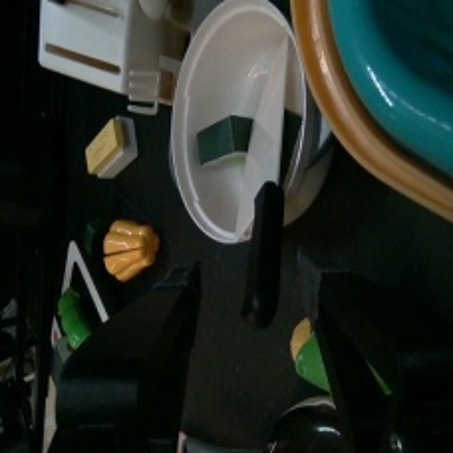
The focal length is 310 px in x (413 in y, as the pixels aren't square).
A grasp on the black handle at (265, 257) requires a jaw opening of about 14 mm.
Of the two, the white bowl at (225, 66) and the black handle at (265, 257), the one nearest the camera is the black handle.
